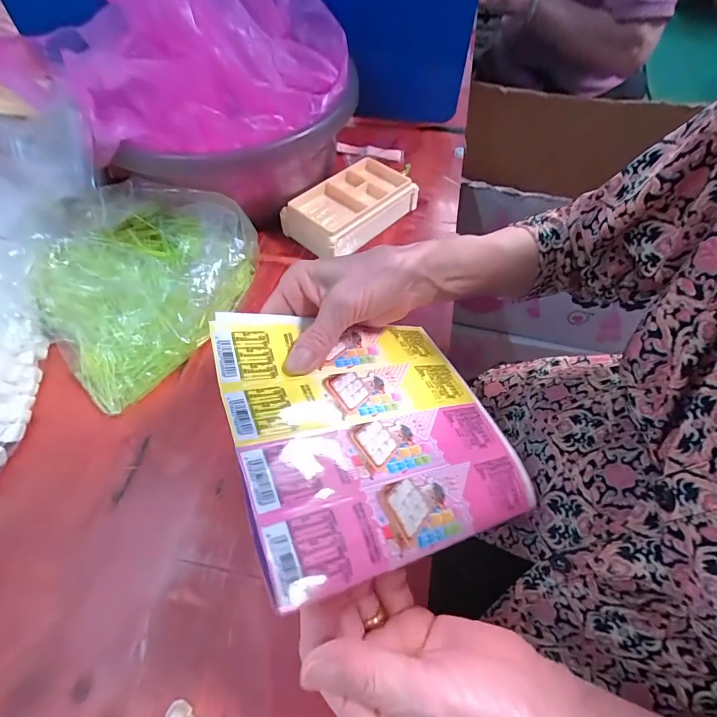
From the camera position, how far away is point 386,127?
0.56 meters

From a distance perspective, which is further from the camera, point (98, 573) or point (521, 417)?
point (521, 417)

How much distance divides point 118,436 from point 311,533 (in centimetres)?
21.9

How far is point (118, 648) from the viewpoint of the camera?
0.817 feet

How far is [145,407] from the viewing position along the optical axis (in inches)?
13.10

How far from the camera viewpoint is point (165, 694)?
9.31 inches

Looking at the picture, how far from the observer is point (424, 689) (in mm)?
158

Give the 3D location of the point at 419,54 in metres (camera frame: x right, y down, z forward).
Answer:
(0.058, -0.285, 0.376)

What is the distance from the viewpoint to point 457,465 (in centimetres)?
24.2

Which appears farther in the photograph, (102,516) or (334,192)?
(334,192)

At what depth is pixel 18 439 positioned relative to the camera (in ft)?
1.03

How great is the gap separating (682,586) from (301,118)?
0.48 metres

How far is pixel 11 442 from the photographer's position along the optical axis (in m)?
0.31

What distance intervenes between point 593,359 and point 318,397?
31.7cm

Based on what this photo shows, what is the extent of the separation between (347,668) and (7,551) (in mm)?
262

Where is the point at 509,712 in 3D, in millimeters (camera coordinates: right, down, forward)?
(59, 139, 157)

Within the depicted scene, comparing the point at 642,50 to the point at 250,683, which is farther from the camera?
the point at 642,50

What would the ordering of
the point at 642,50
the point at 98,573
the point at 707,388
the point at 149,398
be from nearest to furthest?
the point at 707,388 → the point at 98,573 → the point at 149,398 → the point at 642,50

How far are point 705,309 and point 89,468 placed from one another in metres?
0.42

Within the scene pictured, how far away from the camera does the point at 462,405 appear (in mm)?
280

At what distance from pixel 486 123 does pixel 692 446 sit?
38.67 inches

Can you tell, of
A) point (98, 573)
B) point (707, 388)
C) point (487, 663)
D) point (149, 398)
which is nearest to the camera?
point (487, 663)

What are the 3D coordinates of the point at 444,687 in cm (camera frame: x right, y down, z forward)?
(3.5, 13.2, 16.0)
